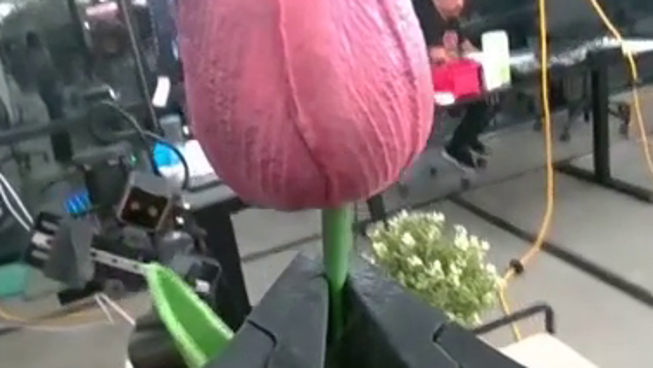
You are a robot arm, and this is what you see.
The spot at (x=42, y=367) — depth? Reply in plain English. The z-distance from the camera to the spot at (x=42, y=367) is 249.0 cm.
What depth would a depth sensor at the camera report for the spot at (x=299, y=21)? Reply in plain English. The estimated depth of the spot at (x=299, y=21) from the camera is 8.1 cm.
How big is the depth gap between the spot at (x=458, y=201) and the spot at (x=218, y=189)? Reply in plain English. Depth-wise, the spot at (x=458, y=201) exceeds the spot at (x=218, y=189) by 213.7 cm.
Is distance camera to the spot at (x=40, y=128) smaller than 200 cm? No
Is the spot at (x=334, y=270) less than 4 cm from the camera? No
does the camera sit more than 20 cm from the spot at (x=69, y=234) Yes
